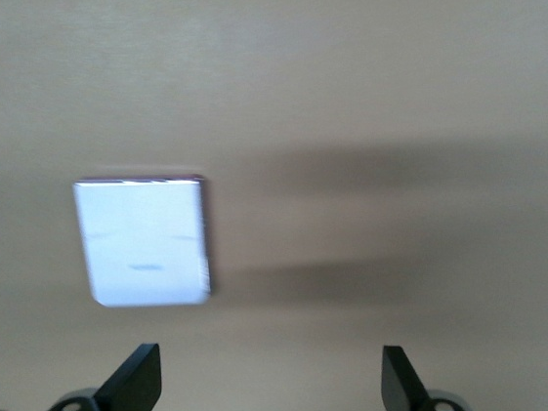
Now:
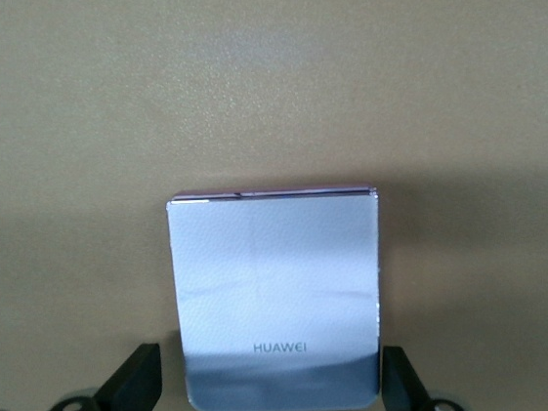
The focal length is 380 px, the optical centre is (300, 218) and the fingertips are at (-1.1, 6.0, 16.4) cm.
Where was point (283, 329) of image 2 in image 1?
[148, 257]
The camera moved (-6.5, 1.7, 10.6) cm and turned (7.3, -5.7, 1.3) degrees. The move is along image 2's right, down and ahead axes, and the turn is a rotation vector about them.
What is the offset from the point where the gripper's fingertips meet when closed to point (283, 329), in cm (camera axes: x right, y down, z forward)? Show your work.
Same point in image 1: (148, 257)
Lens distortion: small
With the camera's turn undone = (148, 257) rotated by (-7.3, 5.7, -1.3) degrees = (189, 308)
Disparity in x = 189 - 283 = -94 px
Pixels from centre = 189 - 300 = -111 px
Depth = (focal length * move right - pixels from centre * move ahead) / disparity = (380 * (-6.5) - (-111) * 10.6) / (-94) = (-2470 - (-1176.6)) / (-94) = -1293.4 / (-94) = 13.8 cm
Right of the camera = (x - centre x) * depth / focal length = (283 - 300) * 13.8 / 380 = -0.6 cm
Down from the camera = (y - centre y) * depth / focal length = (329 - 218) * 13.8 / 380 = 4.0 cm
Offset = (right, down, depth) - fingertips = (-0.6, 4.0, 13.8) - (-1.1, 6.0, 16.4) = (0.5, -2.0, -2.6) cm
Between the fingers? no
